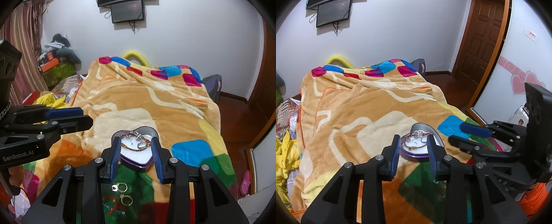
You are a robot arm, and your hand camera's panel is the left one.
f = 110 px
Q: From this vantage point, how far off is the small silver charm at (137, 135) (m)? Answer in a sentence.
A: Relative to the camera, the small silver charm at (137, 135) sits at a depth of 0.23 m.
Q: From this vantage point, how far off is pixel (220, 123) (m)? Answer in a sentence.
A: Relative to the camera, pixel (220, 123) sits at a depth of 0.36 m.
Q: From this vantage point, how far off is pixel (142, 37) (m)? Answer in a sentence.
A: Relative to the camera, pixel (142, 37) sits at a depth of 1.06 m.
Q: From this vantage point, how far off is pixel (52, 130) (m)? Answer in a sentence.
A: Relative to the camera, pixel (52, 130) sits at a depth of 0.07 m.
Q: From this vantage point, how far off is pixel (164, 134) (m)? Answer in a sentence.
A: Relative to the camera, pixel (164, 134) sits at a depth of 0.25 m.
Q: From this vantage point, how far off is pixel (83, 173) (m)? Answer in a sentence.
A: Relative to the camera, pixel (83, 173) sits at a depth of 0.06 m.
